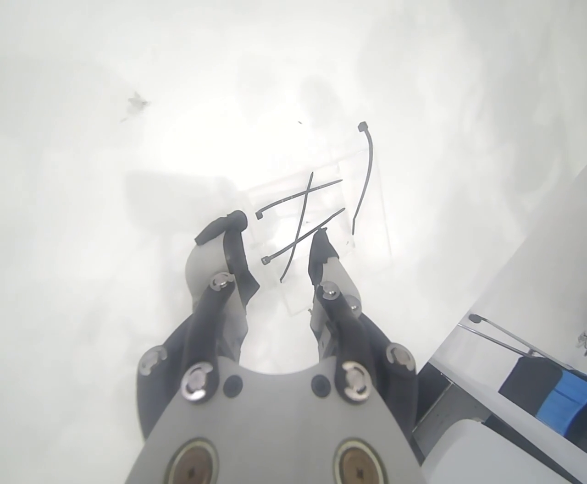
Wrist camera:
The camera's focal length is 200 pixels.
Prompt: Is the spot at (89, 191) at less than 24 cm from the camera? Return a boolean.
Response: true

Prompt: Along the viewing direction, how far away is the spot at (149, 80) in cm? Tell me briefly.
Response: Estimated at 12.5 cm.

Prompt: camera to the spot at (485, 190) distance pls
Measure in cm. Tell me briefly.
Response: The spot at (485, 190) sits about 24.0 cm away.

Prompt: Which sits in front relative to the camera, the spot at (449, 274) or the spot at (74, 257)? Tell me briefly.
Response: the spot at (74, 257)

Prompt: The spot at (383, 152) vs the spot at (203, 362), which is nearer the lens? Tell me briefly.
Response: It looks like the spot at (203, 362) is nearer.

